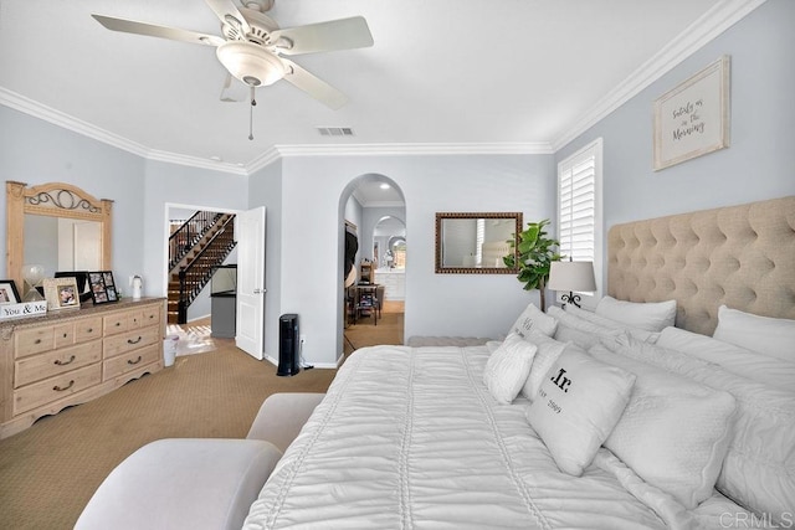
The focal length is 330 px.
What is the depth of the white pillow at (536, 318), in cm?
222.1
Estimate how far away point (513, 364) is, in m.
1.60
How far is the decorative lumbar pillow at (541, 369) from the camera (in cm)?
157.0
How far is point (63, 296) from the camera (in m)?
2.95
